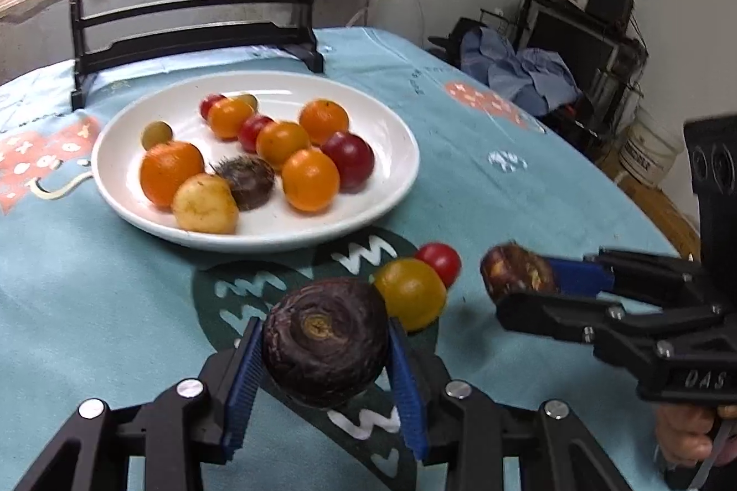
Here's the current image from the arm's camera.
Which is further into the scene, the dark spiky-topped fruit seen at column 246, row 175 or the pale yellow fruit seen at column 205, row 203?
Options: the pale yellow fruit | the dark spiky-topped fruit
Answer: the dark spiky-topped fruit
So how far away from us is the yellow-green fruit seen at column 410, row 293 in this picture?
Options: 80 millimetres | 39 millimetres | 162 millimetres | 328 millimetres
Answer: 162 millimetres
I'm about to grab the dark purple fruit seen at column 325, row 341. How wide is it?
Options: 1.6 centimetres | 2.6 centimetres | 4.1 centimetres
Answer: 4.1 centimetres
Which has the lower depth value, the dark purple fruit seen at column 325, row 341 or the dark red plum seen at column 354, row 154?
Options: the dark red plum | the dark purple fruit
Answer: the dark purple fruit
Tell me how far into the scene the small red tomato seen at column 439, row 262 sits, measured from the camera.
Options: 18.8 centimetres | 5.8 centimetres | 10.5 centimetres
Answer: 18.8 centimetres
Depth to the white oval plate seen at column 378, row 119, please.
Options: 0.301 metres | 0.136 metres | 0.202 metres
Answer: 0.301 metres
